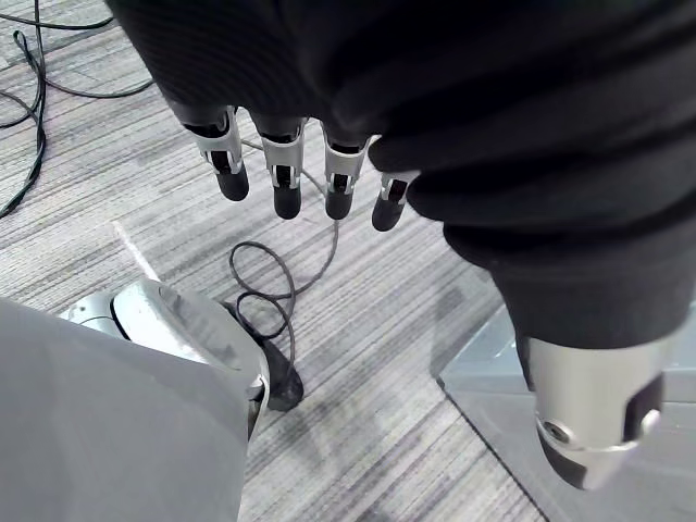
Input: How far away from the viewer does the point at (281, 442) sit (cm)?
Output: approx. 46.7 cm
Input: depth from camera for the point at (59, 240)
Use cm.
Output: approx. 47.6 cm
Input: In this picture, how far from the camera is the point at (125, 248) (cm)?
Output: approx. 49.0 cm
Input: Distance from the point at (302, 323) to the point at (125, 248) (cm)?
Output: approx. 28.5 cm
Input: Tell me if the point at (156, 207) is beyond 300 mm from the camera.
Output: yes
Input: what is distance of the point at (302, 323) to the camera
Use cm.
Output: approx. 51.3 cm
